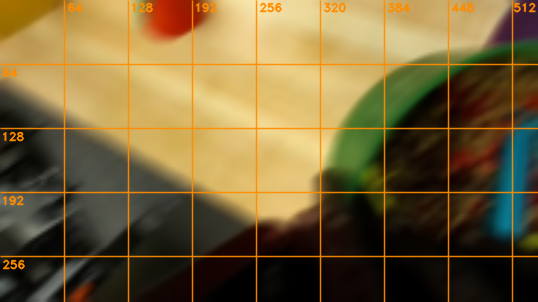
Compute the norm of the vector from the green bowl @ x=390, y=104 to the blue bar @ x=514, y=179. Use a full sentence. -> The straight-line distance between the green bowl @ x=390, y=104 and the blue bar @ x=514, y=179 is 62 mm.
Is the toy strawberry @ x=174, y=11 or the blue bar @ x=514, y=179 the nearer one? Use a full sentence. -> Checking the toy strawberry @ x=174, y=11 against the blue bar @ x=514, y=179, the one with less depth is the blue bar.
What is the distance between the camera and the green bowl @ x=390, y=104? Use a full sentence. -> Seen from the camera, the green bowl @ x=390, y=104 lies at a depth of 152 mm.
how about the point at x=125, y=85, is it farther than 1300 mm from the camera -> no
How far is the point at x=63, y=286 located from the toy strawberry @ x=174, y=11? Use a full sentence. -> The straight-line distance between the point at x=63, y=286 and the toy strawberry @ x=174, y=11 is 5203 mm.
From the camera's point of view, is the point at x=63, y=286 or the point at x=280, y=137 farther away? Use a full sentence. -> Of the point at x=280, y=137 and the point at x=63, y=286, the more distant from the viewpoint is the point at x=63, y=286.
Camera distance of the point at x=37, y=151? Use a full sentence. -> In camera coordinates, the point at x=37, y=151 has a depth of 4257 mm.
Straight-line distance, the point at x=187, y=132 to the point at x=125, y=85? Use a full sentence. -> The estimated distance from the point at x=125, y=85 to the point at x=187, y=132 is 99 mm.
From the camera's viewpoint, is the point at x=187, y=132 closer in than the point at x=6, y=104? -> yes
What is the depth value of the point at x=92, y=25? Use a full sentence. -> In camera coordinates, the point at x=92, y=25 has a depth of 492 mm.
